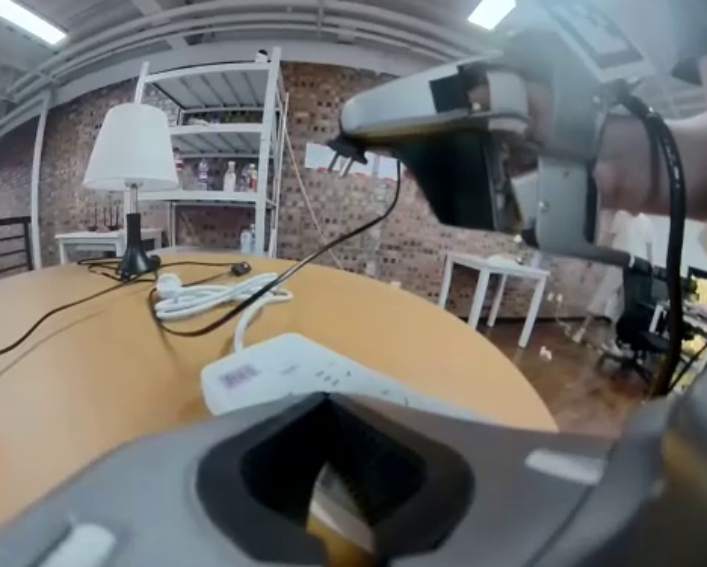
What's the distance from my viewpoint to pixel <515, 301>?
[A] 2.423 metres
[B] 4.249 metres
A
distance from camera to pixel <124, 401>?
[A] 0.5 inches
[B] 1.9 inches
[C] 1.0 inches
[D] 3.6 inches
D
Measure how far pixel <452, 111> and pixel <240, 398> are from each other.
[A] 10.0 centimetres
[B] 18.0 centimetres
B
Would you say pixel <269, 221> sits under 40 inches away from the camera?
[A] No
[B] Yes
A
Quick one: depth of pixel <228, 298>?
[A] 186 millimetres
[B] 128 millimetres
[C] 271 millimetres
C
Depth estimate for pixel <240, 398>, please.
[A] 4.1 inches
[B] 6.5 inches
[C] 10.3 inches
A
